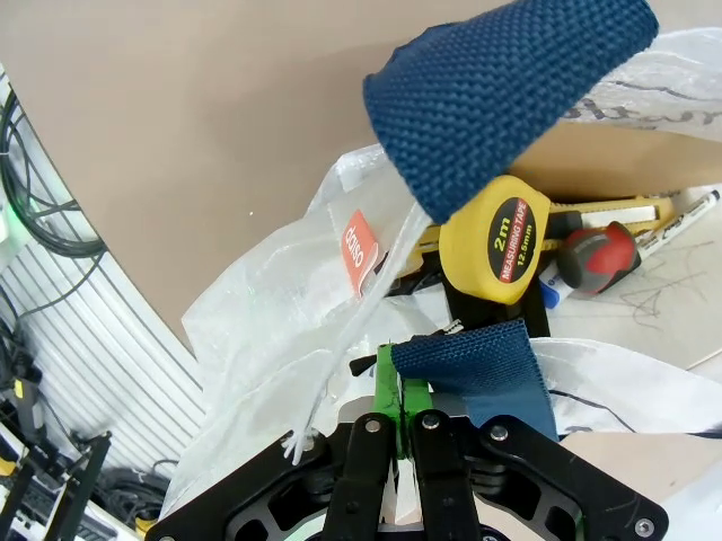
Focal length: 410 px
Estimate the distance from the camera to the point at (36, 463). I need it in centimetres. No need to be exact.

roughly 55 cm

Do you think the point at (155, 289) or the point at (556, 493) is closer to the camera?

the point at (556, 493)

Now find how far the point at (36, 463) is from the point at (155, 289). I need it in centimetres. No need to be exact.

roughly 65 cm

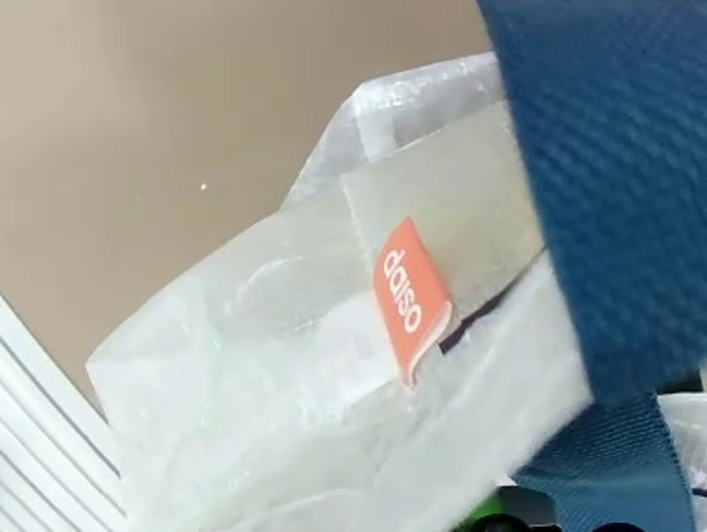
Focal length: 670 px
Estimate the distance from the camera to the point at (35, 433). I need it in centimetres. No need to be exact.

roughly 56 cm

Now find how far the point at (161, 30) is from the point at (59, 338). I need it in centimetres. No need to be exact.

roughly 14 cm

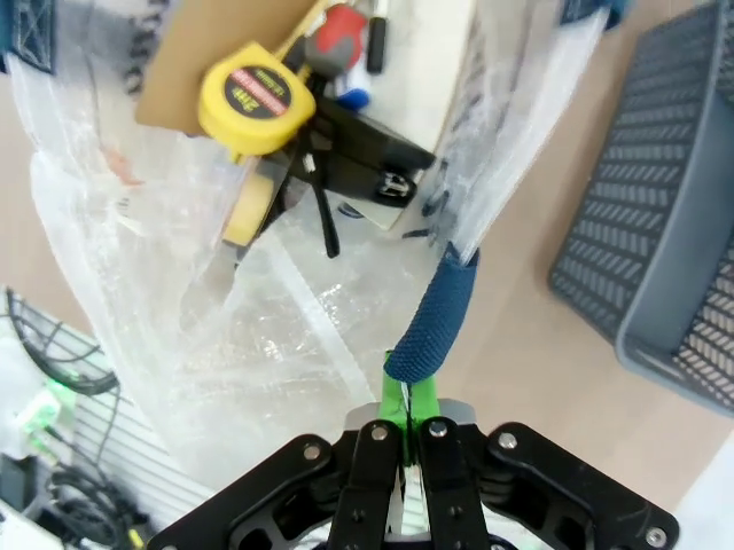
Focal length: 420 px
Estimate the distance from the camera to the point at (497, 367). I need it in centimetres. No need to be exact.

roughly 35 cm

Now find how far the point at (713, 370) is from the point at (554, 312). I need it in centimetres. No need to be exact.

roughly 19 cm

